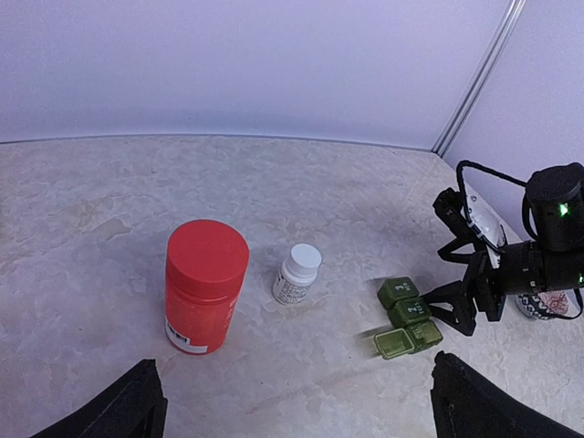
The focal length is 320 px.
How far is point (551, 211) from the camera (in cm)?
22.2
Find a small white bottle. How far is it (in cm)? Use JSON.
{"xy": [298, 269], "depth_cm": 27.7}
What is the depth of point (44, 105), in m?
0.36
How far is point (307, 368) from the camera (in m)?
0.26
